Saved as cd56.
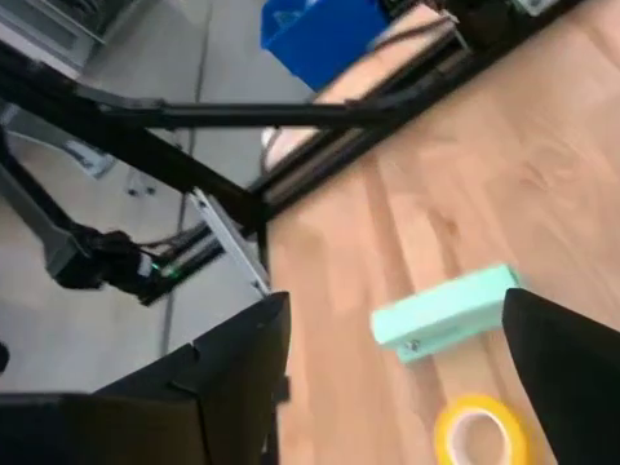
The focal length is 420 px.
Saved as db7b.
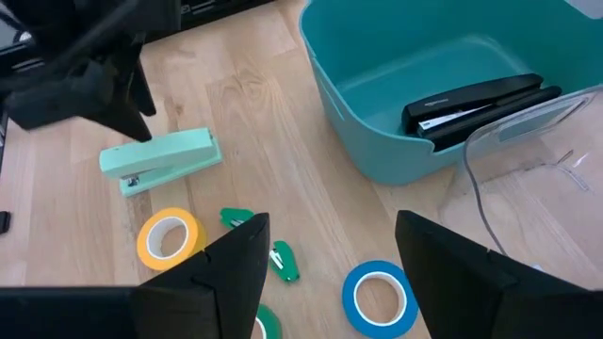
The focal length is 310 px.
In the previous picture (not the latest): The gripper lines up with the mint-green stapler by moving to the right.
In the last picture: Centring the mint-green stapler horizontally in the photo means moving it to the right.
